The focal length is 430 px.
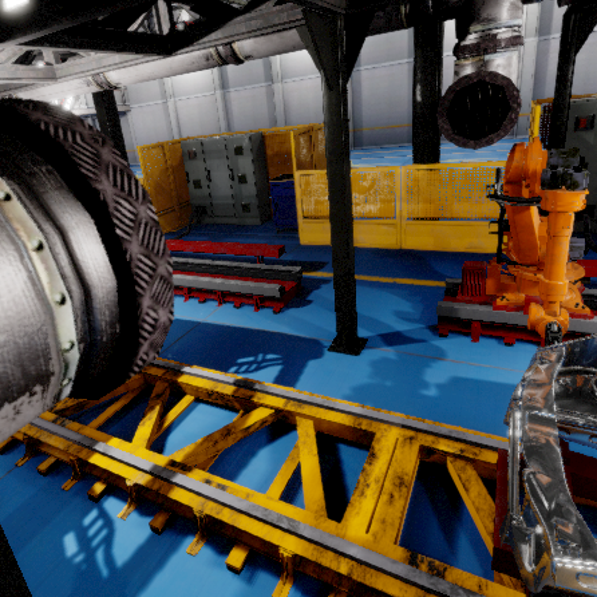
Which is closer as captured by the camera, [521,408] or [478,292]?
[521,408]

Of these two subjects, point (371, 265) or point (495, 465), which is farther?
point (371, 265)

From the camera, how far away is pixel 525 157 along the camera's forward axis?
3533 mm

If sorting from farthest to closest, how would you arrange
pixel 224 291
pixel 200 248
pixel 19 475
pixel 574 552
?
pixel 200 248 → pixel 224 291 → pixel 19 475 → pixel 574 552

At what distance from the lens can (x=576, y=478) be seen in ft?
9.59

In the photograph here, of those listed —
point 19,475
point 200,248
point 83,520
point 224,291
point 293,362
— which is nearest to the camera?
point 83,520

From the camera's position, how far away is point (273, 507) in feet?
9.69

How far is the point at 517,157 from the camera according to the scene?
354cm

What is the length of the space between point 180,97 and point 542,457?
2932 centimetres

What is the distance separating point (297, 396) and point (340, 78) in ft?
9.57

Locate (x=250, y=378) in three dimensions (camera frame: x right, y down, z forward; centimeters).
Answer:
(-55, 84, 469)

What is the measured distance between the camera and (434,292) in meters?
6.31

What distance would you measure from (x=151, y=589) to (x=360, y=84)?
23.8m

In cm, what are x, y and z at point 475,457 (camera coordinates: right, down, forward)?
(122, 110, 330)

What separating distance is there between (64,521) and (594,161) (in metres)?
8.86

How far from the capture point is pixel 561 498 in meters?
2.07

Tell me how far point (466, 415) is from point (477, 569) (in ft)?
4.58

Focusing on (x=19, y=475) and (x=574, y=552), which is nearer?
(x=574, y=552)

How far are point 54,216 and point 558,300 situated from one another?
3.90 metres

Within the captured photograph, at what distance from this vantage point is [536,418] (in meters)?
2.55

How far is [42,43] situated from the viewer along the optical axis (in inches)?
123

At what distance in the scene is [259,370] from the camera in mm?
4816

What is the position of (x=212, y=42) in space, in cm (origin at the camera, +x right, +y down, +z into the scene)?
(-92, -270, 423)
